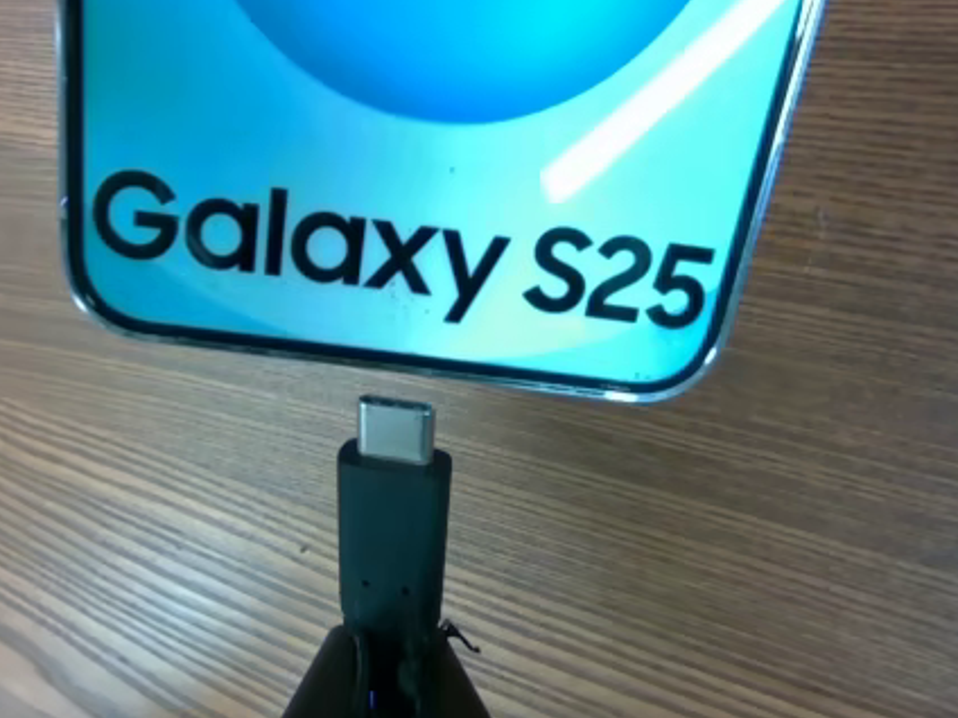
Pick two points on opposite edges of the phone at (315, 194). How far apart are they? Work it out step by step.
True size ≈ 6.9 cm
Opposite edges: (64, 194), (767, 194)
Size in the image = 767 - 64 = 703 px
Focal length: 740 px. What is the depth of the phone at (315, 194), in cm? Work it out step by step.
Distance from the camera = focal length × true size / size in the image = 740 × 6.9 / 703 = 7.3 cm
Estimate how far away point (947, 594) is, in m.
0.202
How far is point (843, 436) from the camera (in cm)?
21.0
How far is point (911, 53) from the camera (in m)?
0.197
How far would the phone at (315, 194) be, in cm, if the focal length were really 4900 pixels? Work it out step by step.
Distance from the camera = focal length × true size / size in the image = 4900 × 6.9 / 703 = 48.1 cm
